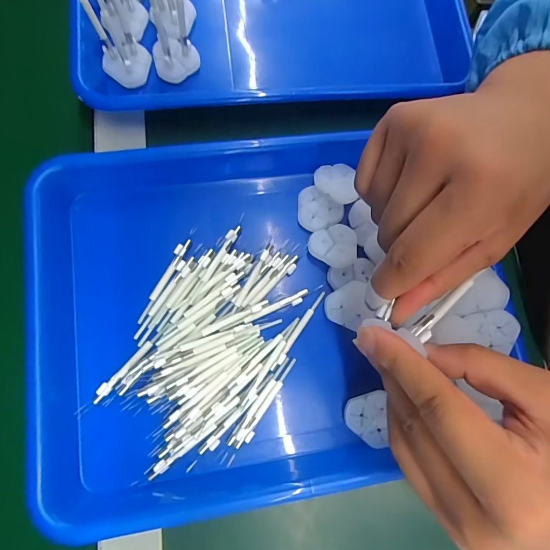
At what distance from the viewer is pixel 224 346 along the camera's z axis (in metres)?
0.246

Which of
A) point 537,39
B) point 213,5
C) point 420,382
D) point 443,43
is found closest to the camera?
point 420,382

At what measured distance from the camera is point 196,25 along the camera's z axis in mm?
318

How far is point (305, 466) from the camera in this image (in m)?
0.230

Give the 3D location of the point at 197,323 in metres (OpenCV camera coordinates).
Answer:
(-0.055, 0.035, 0.253)

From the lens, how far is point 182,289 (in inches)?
10.10

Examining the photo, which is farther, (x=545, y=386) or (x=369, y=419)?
(x=369, y=419)

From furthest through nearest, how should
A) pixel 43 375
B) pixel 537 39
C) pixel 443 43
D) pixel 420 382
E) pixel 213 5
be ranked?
pixel 443 43, pixel 213 5, pixel 43 375, pixel 537 39, pixel 420 382

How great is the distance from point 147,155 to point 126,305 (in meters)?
0.113

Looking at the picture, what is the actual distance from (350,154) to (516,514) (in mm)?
247

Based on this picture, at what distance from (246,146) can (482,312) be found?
20.9 centimetres

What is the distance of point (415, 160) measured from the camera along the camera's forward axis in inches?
6.30

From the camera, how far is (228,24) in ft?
1.072

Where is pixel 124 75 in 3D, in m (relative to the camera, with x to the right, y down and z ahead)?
(-0.121, -0.161, 0.294)

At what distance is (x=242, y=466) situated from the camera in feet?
0.774

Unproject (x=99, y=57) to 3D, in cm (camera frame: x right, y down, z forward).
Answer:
(-13.9, -17.3, 29.1)

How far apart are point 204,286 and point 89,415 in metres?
0.115

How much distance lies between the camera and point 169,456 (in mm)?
231

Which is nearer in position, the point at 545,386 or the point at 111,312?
the point at 545,386

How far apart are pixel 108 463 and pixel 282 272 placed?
6.90 inches

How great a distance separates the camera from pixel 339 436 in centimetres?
24.9

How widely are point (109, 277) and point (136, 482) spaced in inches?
5.81

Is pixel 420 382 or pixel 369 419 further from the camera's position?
pixel 369 419
